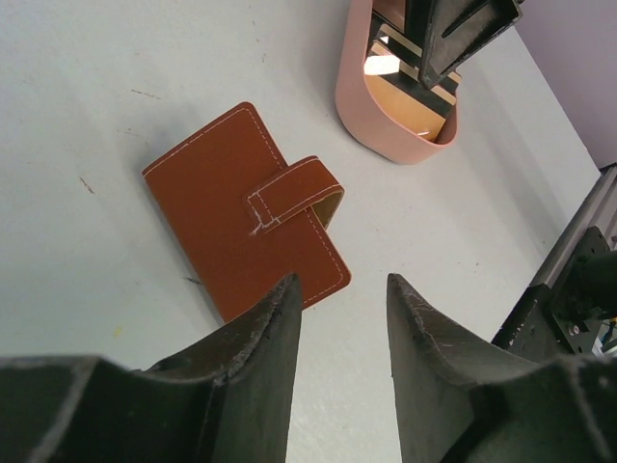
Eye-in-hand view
The camera is separated from the point at (160, 313) by 21.3cm.
Of the point at (435, 397) and the point at (370, 414), the one nearer the lens is the point at (435, 397).
The real-world distance between the point at (478, 66) and the point at (146, 165) is approximately 41.9cm.
The point at (335, 344) lies at roughly 25.8cm from the camera.
The distance between the camera and the point at (146, 165) comes out to 23.5cm.
In the comparison between the point at (478, 66) and the point at (51, 158), the closer to the camera is the point at (51, 158).
Between the point at (51, 158) and the point at (370, 414), the distance is 22.5cm.
